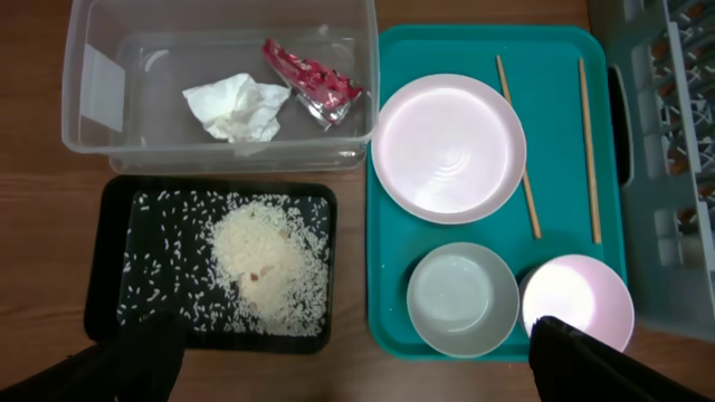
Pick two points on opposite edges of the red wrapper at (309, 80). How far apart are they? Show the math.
Real size ≈ 13.1 cm
Edges: (264, 45), (347, 111)
Size in pixels = √((347 - 264)² + (111 - 45)²) = 106 px
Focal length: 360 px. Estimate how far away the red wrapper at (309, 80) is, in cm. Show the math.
Distance = focal length × real size / size in pixels = 360 × 13.1 / 106 = 44.5 cm
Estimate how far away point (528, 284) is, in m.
0.388
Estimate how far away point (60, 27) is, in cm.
48.1
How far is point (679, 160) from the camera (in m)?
0.367
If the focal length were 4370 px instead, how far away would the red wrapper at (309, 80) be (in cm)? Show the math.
Distance = focal length × real size / size in pixels = 4370 × 13.1 / 106 = 540.1 cm
